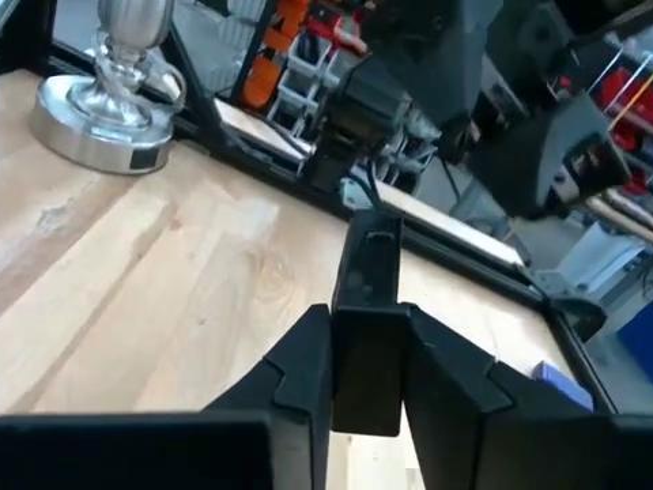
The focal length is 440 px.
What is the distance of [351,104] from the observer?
480 mm

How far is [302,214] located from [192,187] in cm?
12.7

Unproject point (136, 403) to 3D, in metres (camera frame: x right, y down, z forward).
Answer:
(-0.109, 0.091, 0.250)

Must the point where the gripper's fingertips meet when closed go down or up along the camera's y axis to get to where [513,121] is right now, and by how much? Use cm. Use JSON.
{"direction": "up", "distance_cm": 7.5}

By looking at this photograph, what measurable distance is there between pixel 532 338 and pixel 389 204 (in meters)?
0.247

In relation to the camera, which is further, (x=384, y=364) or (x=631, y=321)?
(x=631, y=321)

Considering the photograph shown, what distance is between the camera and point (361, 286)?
9.8 cm

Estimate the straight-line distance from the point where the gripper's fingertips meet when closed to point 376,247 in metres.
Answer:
0.020

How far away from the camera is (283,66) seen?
2036 mm

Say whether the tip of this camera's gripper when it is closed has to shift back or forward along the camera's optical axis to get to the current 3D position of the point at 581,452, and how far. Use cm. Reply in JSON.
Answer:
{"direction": "back", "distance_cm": 7.0}

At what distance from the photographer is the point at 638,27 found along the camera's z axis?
19.4cm

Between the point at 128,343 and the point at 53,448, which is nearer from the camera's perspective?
the point at 53,448

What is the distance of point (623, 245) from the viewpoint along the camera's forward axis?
2973 mm

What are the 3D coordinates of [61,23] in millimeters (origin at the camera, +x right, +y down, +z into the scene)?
(-314, -262, 510)

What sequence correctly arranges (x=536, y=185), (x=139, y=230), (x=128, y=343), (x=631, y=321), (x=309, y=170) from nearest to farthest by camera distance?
(x=536, y=185), (x=128, y=343), (x=139, y=230), (x=309, y=170), (x=631, y=321)

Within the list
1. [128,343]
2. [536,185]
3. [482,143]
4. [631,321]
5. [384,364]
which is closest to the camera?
[384,364]

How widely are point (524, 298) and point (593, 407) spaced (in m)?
0.168

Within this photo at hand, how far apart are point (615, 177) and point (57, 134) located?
0.417m

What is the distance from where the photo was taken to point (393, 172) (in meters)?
2.152

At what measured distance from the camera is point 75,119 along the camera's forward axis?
383 mm

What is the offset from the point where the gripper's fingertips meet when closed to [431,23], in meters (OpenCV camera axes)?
(0.031, -0.104, 0.059)

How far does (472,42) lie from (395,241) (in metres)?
0.082

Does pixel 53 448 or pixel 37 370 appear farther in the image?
pixel 37 370

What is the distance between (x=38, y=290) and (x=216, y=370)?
0.125 metres

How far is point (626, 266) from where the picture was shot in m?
2.982

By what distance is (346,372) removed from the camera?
0.303ft

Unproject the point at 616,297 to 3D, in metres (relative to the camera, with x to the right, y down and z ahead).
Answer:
(1.787, 0.322, 2.701)
